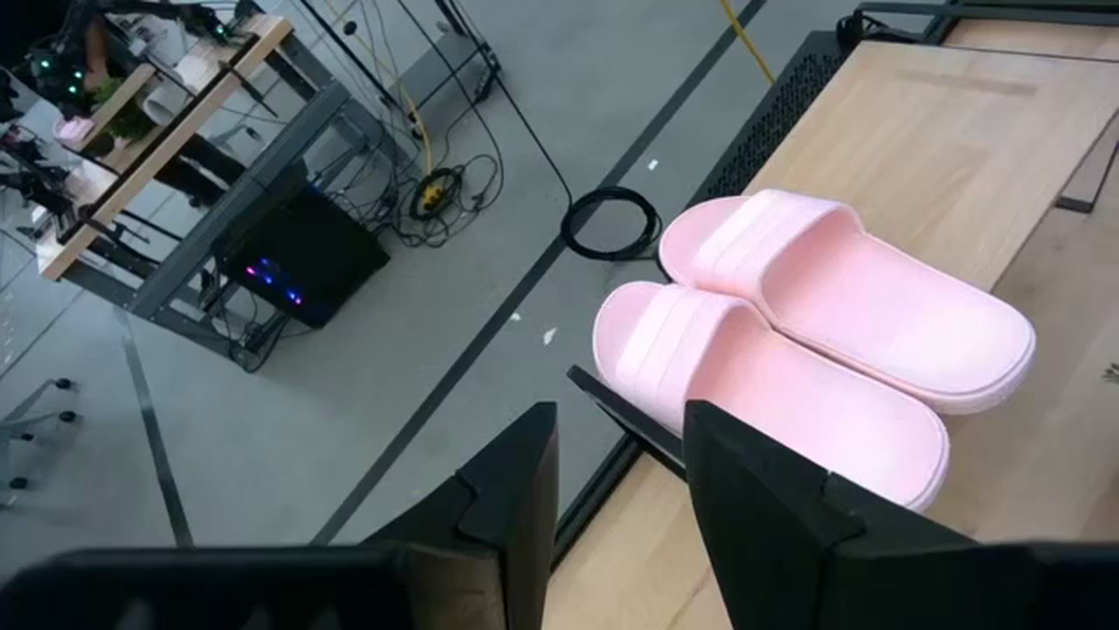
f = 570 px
1. How long is the pink slide seen at (775,247), as best you can tell? Give it in millimeters.
approx. 242 millimeters
